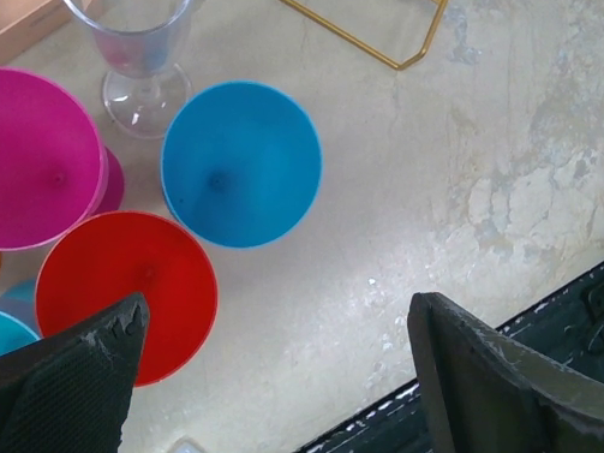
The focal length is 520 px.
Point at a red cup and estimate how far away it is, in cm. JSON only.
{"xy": [126, 252], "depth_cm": 26.9}
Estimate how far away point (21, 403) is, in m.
0.083
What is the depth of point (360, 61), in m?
0.455
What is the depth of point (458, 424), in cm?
11.9
